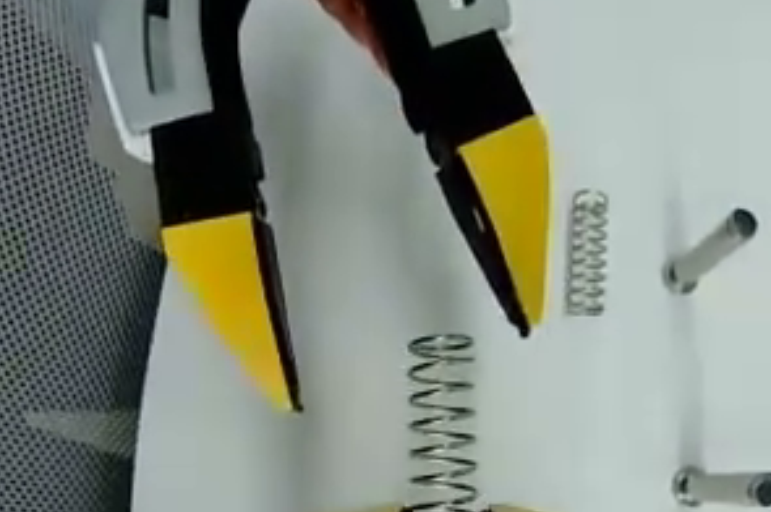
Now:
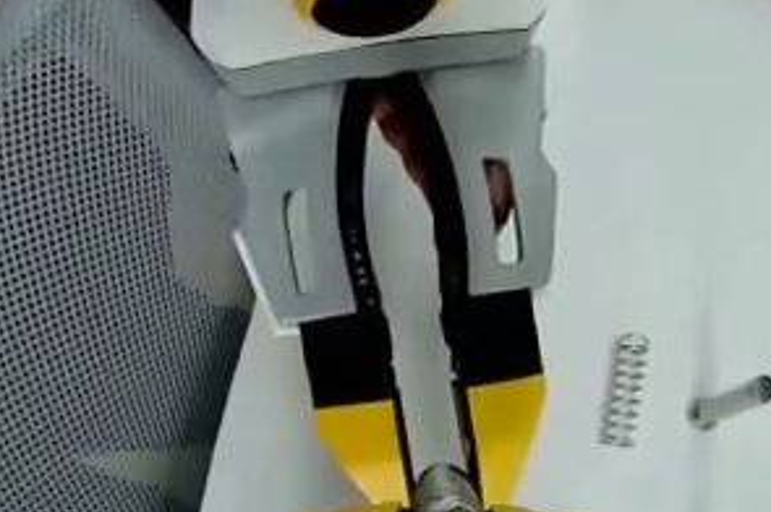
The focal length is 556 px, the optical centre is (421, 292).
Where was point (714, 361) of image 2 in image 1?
[684, 218]
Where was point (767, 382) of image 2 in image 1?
[743, 216]
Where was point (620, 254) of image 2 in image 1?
[565, 116]
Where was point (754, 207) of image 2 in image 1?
[705, 68]
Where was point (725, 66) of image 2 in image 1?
out of view
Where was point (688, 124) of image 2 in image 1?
out of view
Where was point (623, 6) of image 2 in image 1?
out of view
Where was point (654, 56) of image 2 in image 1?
out of view
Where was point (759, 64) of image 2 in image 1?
out of view
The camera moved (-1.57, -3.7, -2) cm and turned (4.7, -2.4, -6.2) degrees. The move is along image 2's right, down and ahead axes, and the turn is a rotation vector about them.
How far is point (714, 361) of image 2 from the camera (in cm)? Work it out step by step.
In image 1: (684, 218)
Lens distortion: too large to triangulate
Depth ≈ 25.7 cm
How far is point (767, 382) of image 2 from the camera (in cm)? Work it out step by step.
In image 1: (743, 216)
Lens distortion: too large to triangulate
Depth ≈ 19.0 cm
